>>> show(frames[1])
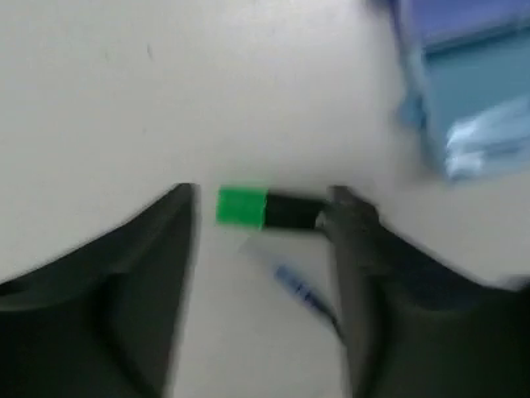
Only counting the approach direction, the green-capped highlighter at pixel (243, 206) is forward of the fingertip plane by 4 in.
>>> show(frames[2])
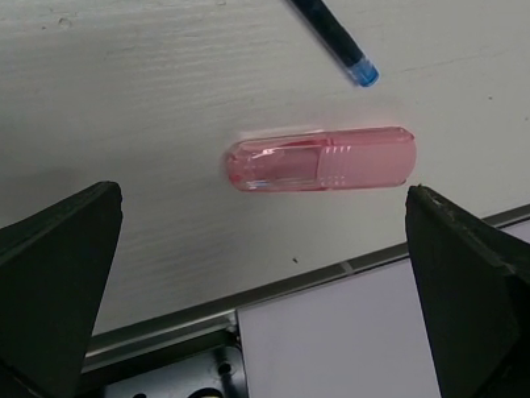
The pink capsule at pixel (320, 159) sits 3 in from the gripper's fingertips.
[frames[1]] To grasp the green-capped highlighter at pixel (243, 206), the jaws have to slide left.
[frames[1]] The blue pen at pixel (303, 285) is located 9 in from the end effector's fingertips.
